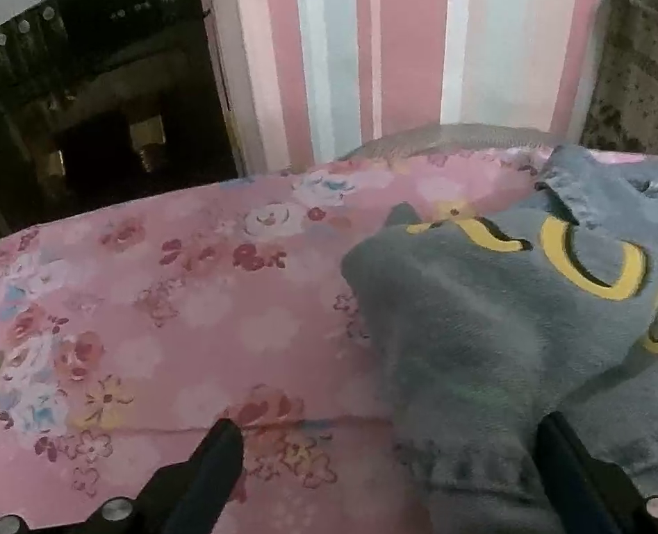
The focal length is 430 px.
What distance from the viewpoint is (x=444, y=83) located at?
27.54 inches

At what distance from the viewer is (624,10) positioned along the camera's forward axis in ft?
1.73

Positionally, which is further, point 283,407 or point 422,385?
point 283,407

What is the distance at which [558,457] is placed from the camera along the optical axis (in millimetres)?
78

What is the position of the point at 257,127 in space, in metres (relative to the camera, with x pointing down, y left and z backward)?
(-0.250, 0.131, -0.735)

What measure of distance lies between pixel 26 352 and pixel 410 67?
68.9 centimetres

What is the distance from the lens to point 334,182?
0.882 ft

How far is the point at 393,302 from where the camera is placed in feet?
0.42

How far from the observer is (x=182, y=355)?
18.5 cm

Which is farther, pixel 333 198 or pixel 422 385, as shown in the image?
pixel 333 198

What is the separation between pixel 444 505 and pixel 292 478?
0.07 meters

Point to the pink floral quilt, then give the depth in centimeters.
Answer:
(108,353), 19.1 centimeters

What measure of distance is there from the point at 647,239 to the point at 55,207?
588mm

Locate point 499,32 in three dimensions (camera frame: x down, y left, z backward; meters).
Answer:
(-0.418, -0.278, -0.627)

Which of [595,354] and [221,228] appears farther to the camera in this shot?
[221,228]

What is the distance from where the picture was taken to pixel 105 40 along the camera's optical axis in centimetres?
31.5

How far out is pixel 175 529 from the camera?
0.220 ft

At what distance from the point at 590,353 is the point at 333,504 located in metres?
0.10
